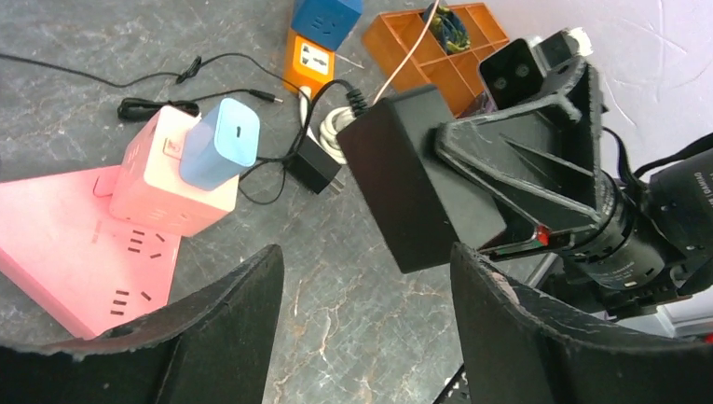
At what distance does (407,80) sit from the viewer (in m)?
0.55

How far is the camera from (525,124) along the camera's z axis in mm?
183

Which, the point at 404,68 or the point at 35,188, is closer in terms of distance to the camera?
the point at 35,188

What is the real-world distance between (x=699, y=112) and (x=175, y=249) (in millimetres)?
781

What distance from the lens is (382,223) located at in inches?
6.98

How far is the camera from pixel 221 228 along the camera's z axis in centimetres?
34.8

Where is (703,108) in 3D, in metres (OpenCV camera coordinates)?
(0.557, -0.150, 0.621)

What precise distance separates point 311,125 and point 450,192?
0.32 meters

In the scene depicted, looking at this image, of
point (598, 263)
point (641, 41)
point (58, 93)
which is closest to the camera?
point (598, 263)

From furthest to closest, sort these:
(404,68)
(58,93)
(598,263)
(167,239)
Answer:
(404,68)
(58,93)
(167,239)
(598,263)

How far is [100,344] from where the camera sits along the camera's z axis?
0.06m

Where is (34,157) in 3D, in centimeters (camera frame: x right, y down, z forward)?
(-23.0, -3.2, 29.4)

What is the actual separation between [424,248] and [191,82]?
12.68 inches

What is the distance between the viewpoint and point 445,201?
0.15 metres

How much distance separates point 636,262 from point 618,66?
582 mm

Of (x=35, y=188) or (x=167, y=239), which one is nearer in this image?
(x=35, y=188)

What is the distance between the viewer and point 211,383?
3.20 inches

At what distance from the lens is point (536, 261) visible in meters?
0.58

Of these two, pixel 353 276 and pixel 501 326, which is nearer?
pixel 501 326

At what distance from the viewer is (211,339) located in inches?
3.20

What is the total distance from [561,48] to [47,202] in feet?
1.10

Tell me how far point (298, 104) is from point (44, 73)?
0.23 m

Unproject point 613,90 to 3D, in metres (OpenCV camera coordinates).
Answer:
(0.456, -0.198, 0.691)
